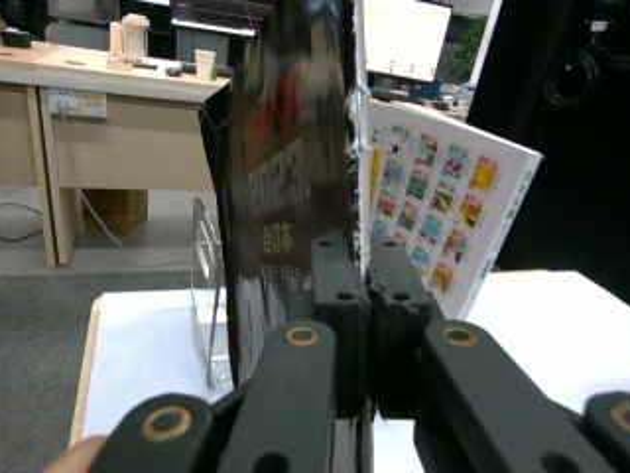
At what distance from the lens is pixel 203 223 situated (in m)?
0.413

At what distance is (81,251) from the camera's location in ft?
5.818

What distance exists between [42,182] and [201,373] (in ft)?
4.548

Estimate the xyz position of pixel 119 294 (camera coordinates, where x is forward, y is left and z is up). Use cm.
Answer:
(51.4, 23.7, -7.0)

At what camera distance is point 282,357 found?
0.213ft

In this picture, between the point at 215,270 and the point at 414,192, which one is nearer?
the point at 215,270

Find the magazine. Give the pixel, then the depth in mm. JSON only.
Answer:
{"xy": [296, 178], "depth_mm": 151}

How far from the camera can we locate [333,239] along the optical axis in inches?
4.24

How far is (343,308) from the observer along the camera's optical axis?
0.257 ft

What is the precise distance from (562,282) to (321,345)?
0.810 meters

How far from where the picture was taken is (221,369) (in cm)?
42.9

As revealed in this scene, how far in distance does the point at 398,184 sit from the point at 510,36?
132.6 centimetres

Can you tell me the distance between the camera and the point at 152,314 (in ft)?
1.616

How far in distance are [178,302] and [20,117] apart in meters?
1.236

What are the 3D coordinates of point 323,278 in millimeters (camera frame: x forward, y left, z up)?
(87, -2, -9)

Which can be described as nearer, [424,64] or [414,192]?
[414,192]

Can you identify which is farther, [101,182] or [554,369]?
[101,182]

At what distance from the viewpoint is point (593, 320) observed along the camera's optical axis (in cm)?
64.9
